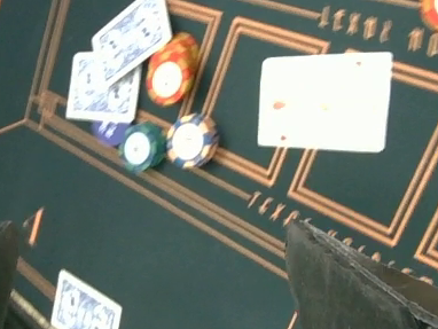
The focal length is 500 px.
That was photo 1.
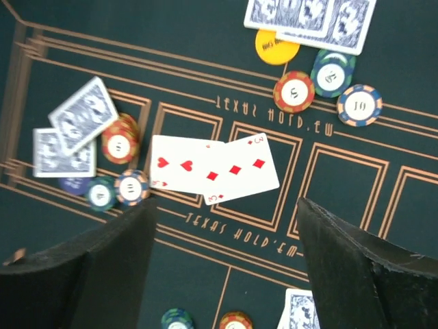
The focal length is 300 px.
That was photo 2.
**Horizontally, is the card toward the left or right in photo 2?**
left

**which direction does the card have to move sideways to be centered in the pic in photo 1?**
left

